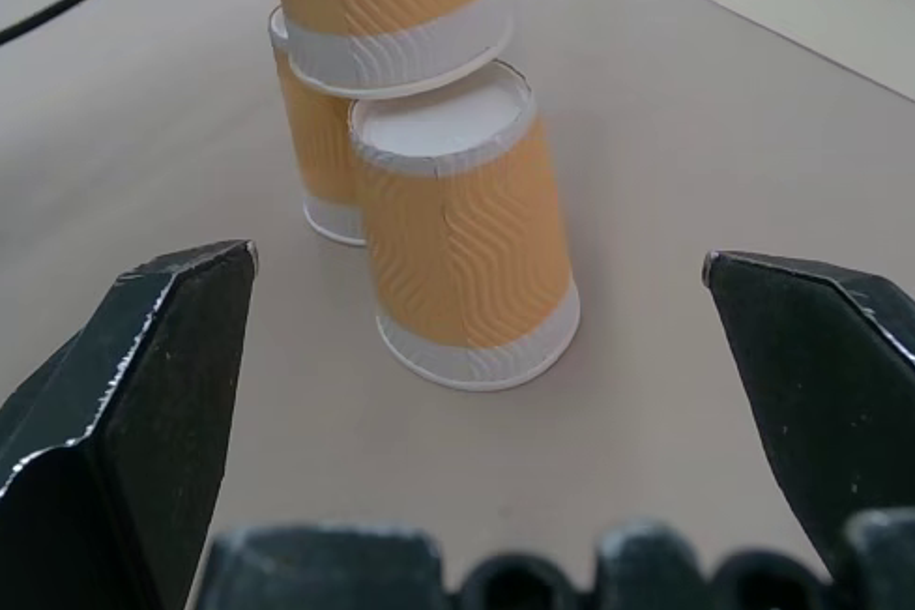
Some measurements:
the paper cup near (478, 296) broader than 8 centimetres
nope
What would a ruler say the paper cup near (478, 296) is, lengthwise?
9.2 centimetres
what is distance of the paper cup near (478, 296) to the camera
20.9 centimetres
